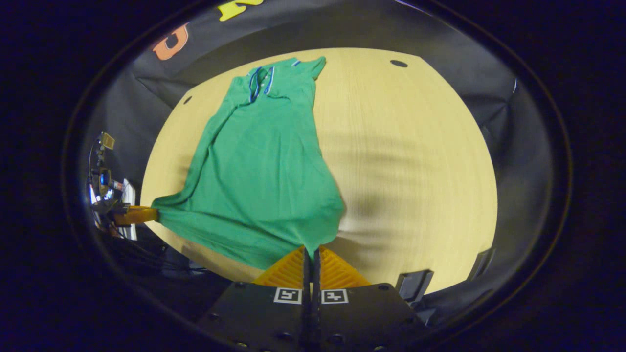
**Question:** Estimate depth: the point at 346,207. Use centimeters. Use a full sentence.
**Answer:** The estimated depth of the point at 346,207 from the camera is 20.7 cm.

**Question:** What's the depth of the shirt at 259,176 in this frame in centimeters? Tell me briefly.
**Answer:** The camera depth at the shirt at 259,176 is 24.0 cm.

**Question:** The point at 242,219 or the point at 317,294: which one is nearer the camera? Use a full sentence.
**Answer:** In the comparison between the point at 242,219 and the point at 317,294, the closer to the camera is the point at 317,294.

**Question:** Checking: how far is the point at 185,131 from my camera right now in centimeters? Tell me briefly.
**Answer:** The point at 185,131 is at a depth of 35.1 cm.

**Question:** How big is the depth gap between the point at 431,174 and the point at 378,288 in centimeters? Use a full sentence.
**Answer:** From the camera, the point at 431,174 is more distant than the point at 378,288 by 13.2 cm.

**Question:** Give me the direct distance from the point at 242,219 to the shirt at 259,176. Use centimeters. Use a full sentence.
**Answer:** The point at 242,219 and the shirt at 259,176 sit about 8.3 cm from each other.

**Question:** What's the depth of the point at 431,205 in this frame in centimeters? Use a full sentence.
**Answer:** The point at 431,205 appears at a camera distance of 18.2 cm.

